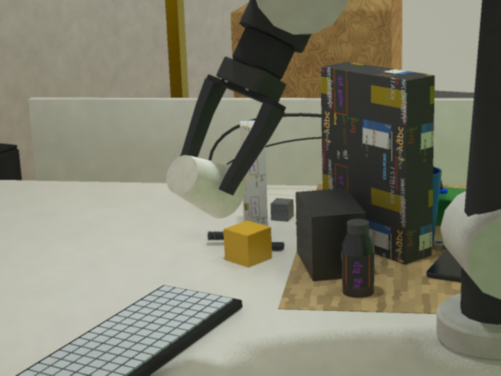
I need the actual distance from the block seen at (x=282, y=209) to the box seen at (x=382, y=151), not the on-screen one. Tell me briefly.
Between the block seen at (x=282, y=209) and the box seen at (x=382, y=151), the distance is 0.28 m.
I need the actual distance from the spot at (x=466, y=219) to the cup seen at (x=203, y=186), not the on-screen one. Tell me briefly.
Between the spot at (x=466, y=219) and the cup seen at (x=203, y=186), the distance is 0.32 m.
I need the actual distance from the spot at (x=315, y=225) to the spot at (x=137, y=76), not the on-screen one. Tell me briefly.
Between the spot at (x=315, y=225) and the spot at (x=137, y=76), the distance is 3.80 m.
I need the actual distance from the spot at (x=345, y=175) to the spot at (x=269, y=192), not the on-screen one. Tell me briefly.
Between the spot at (x=345, y=175) and the spot at (x=269, y=192), the distance is 0.35 m.
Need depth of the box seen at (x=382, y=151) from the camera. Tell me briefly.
Relative to the camera, the box seen at (x=382, y=151) sits at a depth of 1.46 m.
